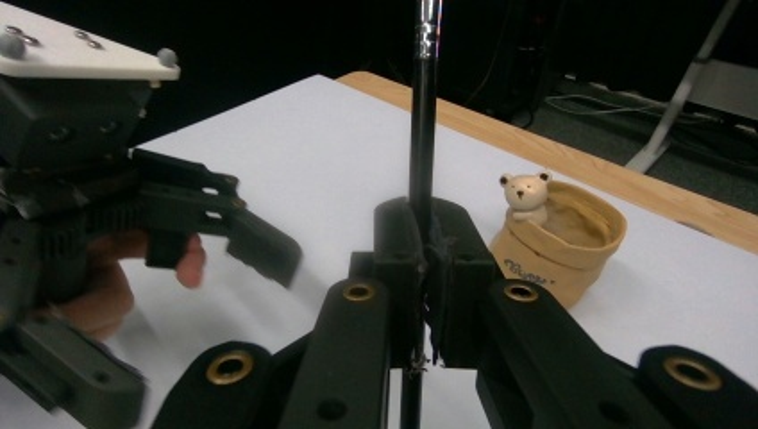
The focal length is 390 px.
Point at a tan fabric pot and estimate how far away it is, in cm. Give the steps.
Location: (558, 245)
Endpoints: (506, 213), (604, 263)
Size in pixels = sqrt((604 - 506)^2 + (263 - 213)^2) = 110 px
Real size: about 7.2 cm
Depth = focal length * real size / size in pixels = 390 * 7.2 / 110 = 25.5 cm
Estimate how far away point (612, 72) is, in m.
1.945
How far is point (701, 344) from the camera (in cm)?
28.2
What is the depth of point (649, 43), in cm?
176.8
